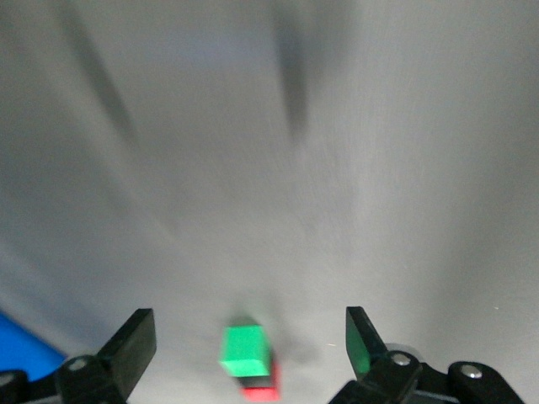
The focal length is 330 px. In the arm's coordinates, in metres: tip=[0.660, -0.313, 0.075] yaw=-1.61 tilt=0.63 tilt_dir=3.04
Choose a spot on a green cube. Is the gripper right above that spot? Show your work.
Green cube: at (245, 350)
Going straight down, the gripper lands at: (261, 217)
Offset right in the image: about -0.018 m
Offset up in the image: about -0.142 m
Image right, in the arm's axes = (cos(yaw), sin(yaw)) = (cos(-1.61), sin(-1.61)) = (-0.039, -0.999)
Image up, in the arm's axes = (-sin(yaw), cos(yaw)) = (0.999, -0.039)
Move = offset right * image right + offset up * image up = -0.018 * (-0.039, -0.999) + (-0.142) * (0.999, -0.039) = (-0.141, 0.024) m
New position = tip + move = (0.660, -0.313) + (-0.141, 0.024) = (0.519, -0.289) m
Distance to move = sqrt((-0.141)^2 + 0.024^2) = 0.143 m
Lined up (within 0.02 m)? 0.143 >= 0.02, so no
